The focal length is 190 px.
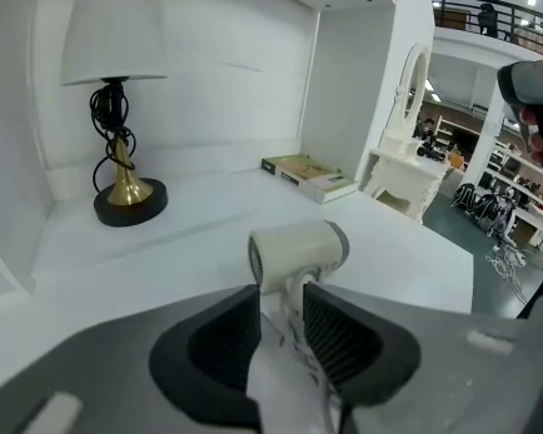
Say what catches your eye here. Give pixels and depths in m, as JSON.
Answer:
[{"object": "hair dryer", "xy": [299, 250], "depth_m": 0.197}]

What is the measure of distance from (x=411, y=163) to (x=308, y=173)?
823 mm

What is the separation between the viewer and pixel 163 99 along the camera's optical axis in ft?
1.045

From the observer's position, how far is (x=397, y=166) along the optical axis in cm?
95.1

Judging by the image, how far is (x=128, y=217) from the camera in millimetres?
256

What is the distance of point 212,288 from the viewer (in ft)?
0.714

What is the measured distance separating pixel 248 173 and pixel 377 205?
355mm

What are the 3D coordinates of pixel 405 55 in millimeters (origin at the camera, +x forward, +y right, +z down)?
(786, 871, -1023)

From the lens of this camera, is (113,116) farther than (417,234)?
No

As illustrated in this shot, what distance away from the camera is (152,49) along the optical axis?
155 millimetres

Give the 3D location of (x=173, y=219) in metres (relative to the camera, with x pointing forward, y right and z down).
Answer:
(0.296, -0.163, 0.007)

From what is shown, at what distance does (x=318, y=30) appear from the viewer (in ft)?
1.291

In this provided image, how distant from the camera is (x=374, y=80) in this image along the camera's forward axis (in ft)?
1.152

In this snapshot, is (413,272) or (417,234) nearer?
(413,272)

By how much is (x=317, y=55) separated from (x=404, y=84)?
3.075 ft

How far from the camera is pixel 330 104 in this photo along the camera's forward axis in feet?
1.539

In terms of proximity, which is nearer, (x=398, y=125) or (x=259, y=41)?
(x=259, y=41)

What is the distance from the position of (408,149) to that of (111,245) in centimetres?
153.3
